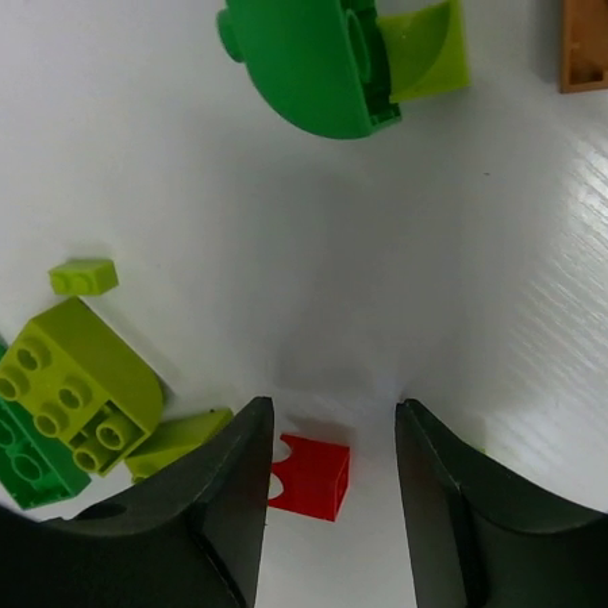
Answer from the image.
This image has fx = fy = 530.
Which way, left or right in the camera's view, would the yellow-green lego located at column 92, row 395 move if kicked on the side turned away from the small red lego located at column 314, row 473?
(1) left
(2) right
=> 2
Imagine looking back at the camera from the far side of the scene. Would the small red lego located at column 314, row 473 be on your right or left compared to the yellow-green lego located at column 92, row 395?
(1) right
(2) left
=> 2
